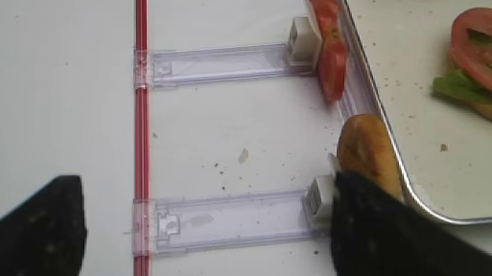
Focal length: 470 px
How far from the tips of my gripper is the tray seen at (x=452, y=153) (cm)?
about 29.7 centimeters
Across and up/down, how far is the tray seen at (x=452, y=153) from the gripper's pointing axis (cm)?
18.6 centimeters right and 9.8 centimeters down
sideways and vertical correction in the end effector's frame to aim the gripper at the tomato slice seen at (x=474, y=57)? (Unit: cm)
20.9 centimeters right and 3.5 centimeters down
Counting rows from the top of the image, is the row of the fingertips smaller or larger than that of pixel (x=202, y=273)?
smaller
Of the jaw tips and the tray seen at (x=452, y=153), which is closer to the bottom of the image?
the jaw tips
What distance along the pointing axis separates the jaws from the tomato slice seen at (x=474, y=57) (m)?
about 0.247 meters
